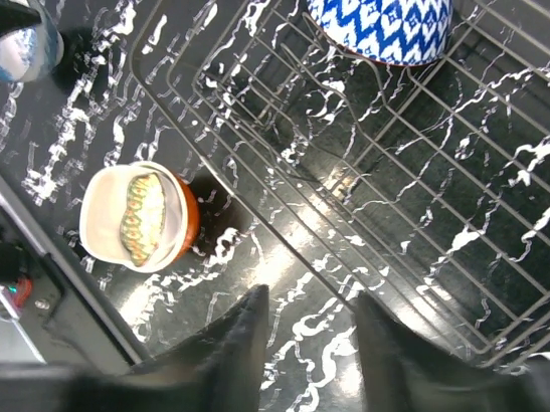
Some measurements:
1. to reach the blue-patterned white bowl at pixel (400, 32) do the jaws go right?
yes
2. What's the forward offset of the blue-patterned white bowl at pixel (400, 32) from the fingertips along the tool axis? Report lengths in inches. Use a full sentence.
Projected onto the approach axis, the distance from the fingertips to the blue-patterned white bowl at pixel (400, 32) comes to 8.1 inches.
